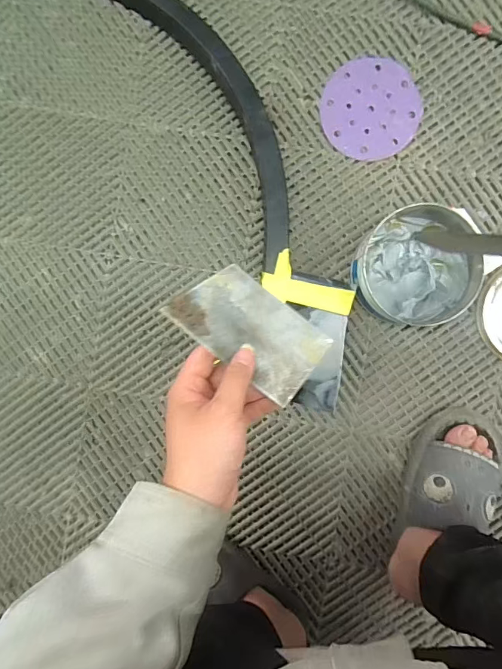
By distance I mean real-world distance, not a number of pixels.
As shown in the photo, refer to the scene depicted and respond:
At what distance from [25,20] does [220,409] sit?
62.7cm

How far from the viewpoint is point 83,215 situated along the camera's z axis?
60.2 centimetres

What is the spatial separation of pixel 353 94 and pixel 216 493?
56.7 cm

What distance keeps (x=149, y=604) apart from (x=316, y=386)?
1.211 feet

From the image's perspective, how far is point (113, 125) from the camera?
598 mm

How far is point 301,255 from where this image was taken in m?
0.613

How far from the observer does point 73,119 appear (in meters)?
0.594

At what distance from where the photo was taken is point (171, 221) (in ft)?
2.000

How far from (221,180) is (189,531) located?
0.484 metres

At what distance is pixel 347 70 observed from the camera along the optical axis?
592 millimetres

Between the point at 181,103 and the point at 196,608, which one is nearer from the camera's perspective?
the point at 196,608

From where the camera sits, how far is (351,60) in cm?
59.3

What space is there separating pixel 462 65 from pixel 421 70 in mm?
58

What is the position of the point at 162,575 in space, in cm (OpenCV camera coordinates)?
(-5.7, 15.6, 27.1)

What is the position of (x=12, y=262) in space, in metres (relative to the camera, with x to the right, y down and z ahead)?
(-0.341, -0.103, 0.599)

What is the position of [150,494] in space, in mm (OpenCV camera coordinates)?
(-71, 112, 294)

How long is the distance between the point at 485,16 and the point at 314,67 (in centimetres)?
24.4

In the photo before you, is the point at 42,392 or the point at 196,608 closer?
the point at 196,608

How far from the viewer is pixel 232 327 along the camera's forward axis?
14.35 inches

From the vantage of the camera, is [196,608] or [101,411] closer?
[196,608]

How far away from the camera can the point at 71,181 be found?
599mm
